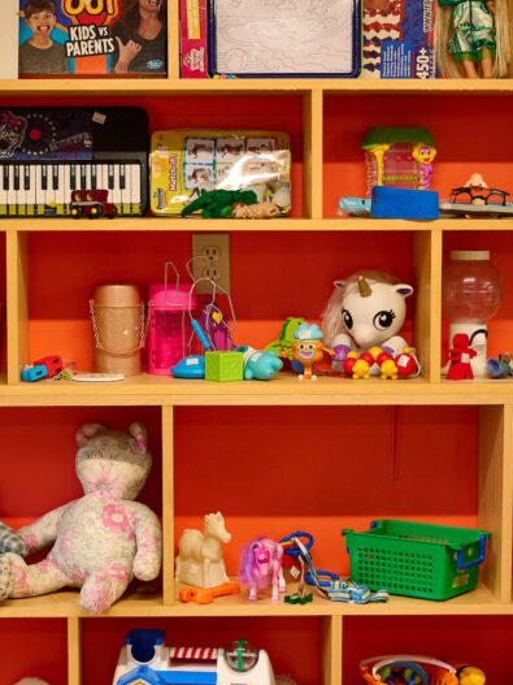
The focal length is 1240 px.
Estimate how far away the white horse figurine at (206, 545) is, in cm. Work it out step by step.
Edge pixels: (207, 513), (207, 588)
True span ≈ 19.7 cm
Apparent span = 588 − 513 = 75 px
Depth = focal length × true span / apparent span = 1240 × 19.7 / 75 = 325.7 cm
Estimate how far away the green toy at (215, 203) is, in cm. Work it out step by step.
Edge pixels: (189, 202), (257, 202)
True span ≈ 17.6 cm
Apparent span = 257 − 189 = 68 px
Depth = focal length × true span / apparent span = 1240 × 17.6 / 68 = 320.9 cm
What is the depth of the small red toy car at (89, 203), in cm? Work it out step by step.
Edge pixels: (69, 205), (114, 205)
True span ≈ 11.6 cm
Apparent span = 114 − 69 = 45 px
Depth = focal length × true span / apparent span = 1240 × 11.6 / 45 = 319.6 cm
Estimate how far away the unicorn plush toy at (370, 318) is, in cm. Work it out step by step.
Edge pixels: (369, 271), (369, 376)
True span ≈ 27.7 cm
Apparent span = 376 − 271 = 105 px
Depth = focal length × true span / apparent span = 1240 × 27.7 / 105 = 327.1 cm
